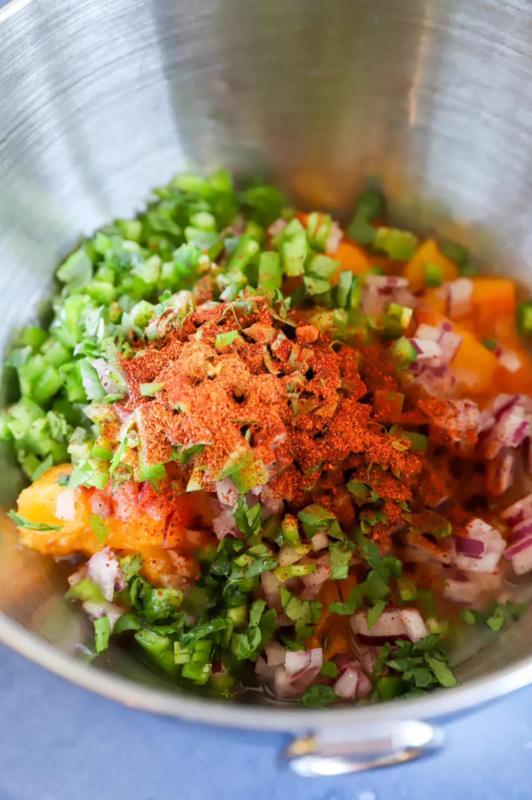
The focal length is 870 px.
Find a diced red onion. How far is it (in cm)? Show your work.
Position in the image: (105, 572)
Opposite edges: (100, 550), (111, 599)
Size in the image = √((111 − 100)² + (599 − 550)²) = 50 px
Physical size ≈ 1.1 cm
Distance = focal length × physical size ÷ size in the image = 870 × 1.1 ÷ 50 = 19.1 cm
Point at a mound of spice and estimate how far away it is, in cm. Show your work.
Position in the image: (281, 413)
Opposite edges: (122, 360), (451, 477)
Size in the image = √((451 − 122)² + (477 − 360)²) = 349 px
Physical size ≈ 7.3 cm
Distance = focal length × physical size ÷ size in the image = 870 × 7.3 ÷ 349 = 18.2 cm
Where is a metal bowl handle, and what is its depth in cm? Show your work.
Position in the image: (361, 748)
Opposite edges: (285, 758), (441, 735)
Size in the image = √((441 − 285)² + (758 − 735)²) = 158 px
Physical size ≈ 2.7 cm
Distance = focal length × physical size ÷ size in the image = 870 × 2.7 ÷ 158 = 14.9 cm
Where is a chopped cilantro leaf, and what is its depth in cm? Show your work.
Position in the image: (494, 614)
Opposite edges: (462, 618), (526, 609)
Size in the image = √((526 − 462)² + (618 − 609)²) = 65 px
Physical size ≈ 1.4 cm
Distance = focal length × physical size ÷ size in the image = 870 × 1.4 ÷ 65 = 18.7 cm
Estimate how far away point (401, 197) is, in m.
0.238
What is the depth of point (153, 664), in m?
0.183
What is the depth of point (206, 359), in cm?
18.0
